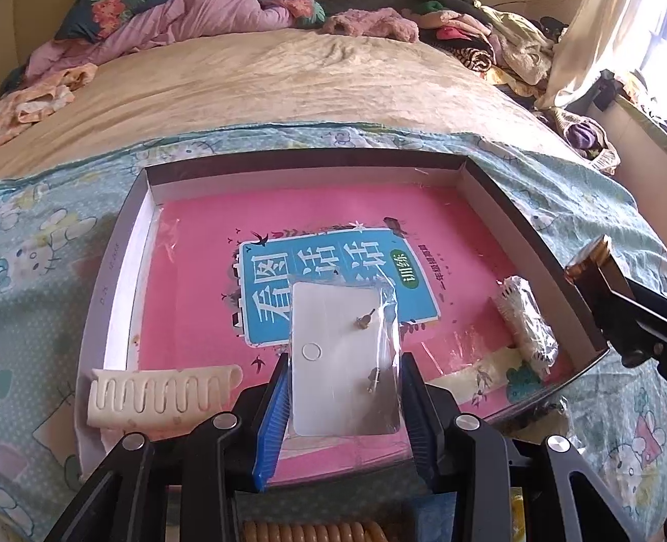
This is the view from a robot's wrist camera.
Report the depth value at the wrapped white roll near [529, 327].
around 6.5 inches
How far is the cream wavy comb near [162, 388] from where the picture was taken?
around 4.3 inches
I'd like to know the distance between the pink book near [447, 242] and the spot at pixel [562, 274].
around 3.8 inches
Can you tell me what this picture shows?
It shows black gripper jaws with a clear packet between them, over a shallow box with a pink base on a bed.
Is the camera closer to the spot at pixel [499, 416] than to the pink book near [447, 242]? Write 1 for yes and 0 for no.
1
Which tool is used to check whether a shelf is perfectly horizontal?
A spirit level
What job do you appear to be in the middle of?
I seem to be moving small items into or out of a shallow box on a bed.
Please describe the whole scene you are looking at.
A shallow box with a pink base printed with Chinese characters sits on a blue patterned cloth on a bed, with a cream wavy item and a clear-wrapped item inside it. Black jaws with a clear packet between them are in front, and another black gripper is at the right with a brown item. Behind the box are a tan bed cover, pillows and a pile of clothes, with light coming in at the right.
